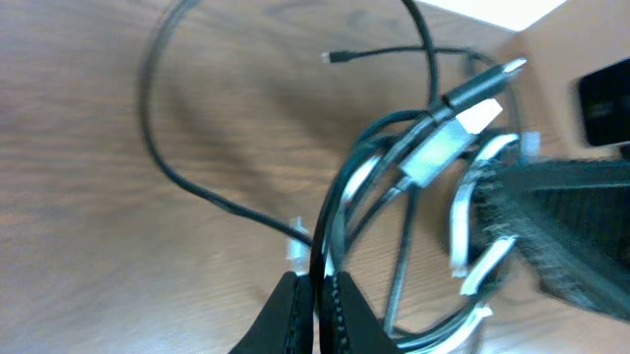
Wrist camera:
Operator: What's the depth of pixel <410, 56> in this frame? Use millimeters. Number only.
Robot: 544
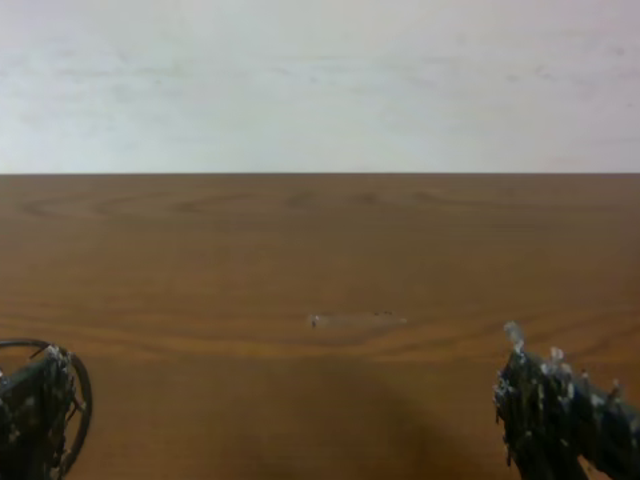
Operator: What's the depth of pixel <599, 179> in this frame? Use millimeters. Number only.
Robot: 636
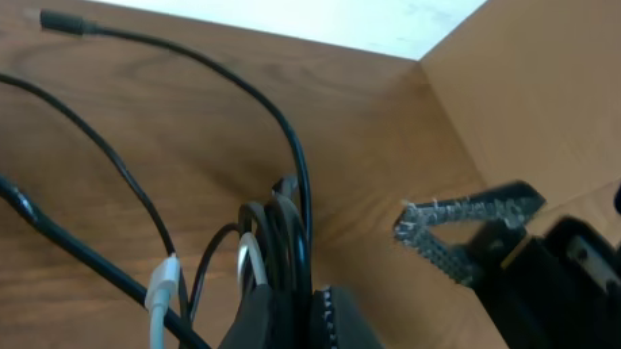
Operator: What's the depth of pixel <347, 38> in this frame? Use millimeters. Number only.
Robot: 800
